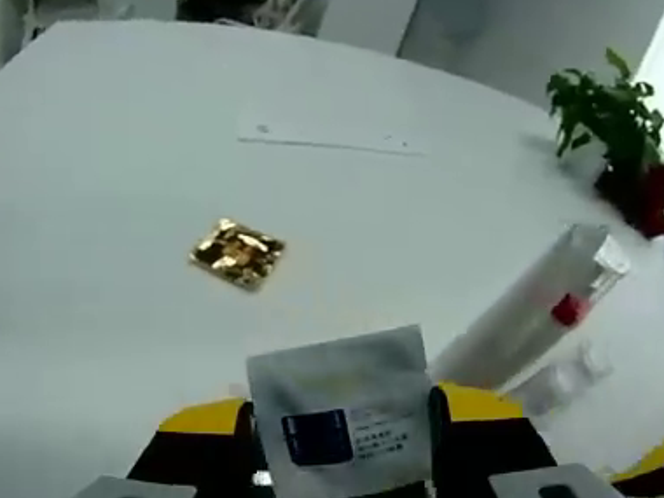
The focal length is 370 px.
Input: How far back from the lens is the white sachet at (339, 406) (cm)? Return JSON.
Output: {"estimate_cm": 9.9}
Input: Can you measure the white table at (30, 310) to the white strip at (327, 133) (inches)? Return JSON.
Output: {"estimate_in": 17.2}
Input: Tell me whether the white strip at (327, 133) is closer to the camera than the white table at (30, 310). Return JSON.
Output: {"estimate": false}
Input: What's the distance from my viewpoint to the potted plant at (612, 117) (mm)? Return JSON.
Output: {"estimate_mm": 653}
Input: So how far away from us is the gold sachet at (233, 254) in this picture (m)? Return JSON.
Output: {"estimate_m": 0.308}
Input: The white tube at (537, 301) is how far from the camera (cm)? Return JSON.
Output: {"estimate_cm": 15.6}
